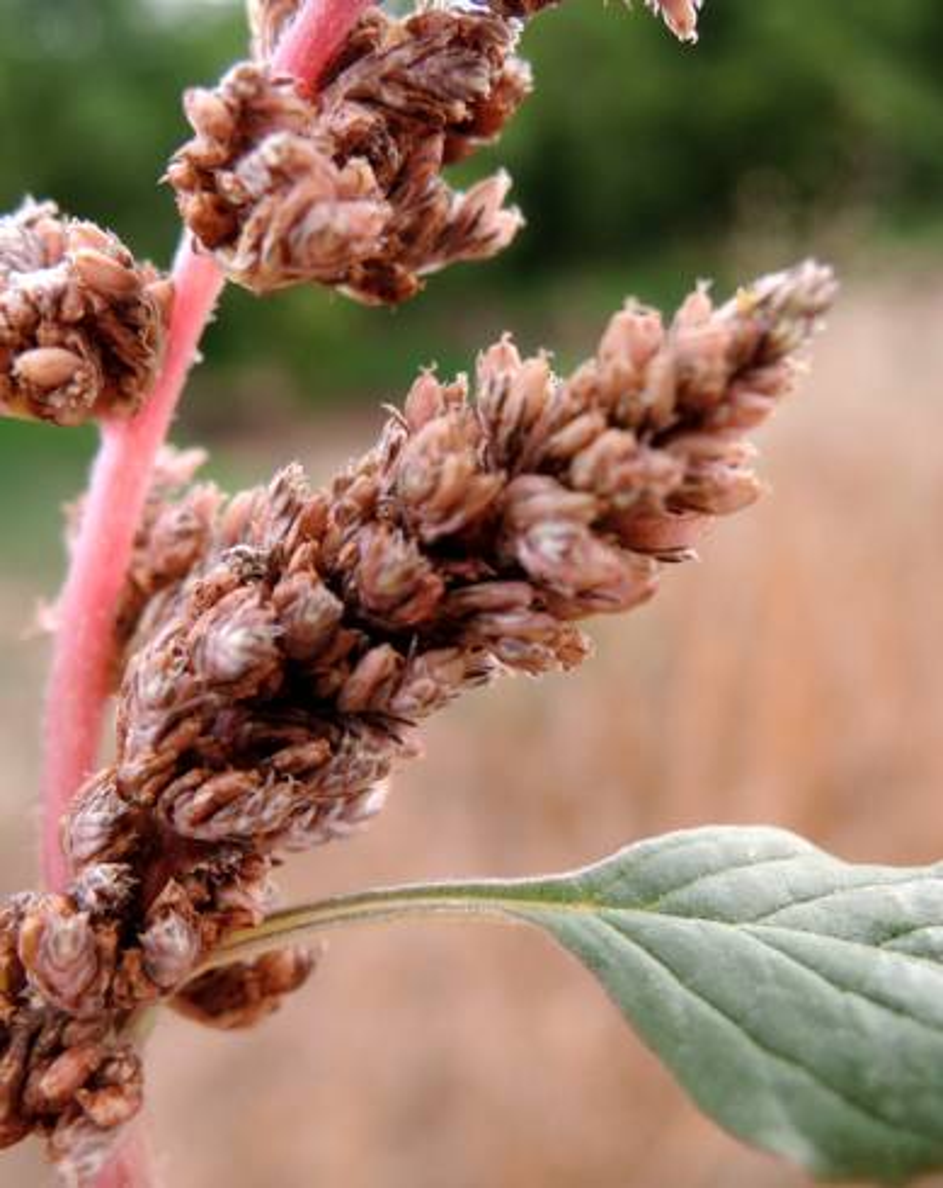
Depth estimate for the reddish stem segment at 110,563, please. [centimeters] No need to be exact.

9 cm

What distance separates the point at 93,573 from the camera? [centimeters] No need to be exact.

9 cm

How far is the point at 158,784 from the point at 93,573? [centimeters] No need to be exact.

1 cm

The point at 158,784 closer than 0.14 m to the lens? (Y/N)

Y

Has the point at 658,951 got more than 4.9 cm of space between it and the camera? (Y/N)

Y

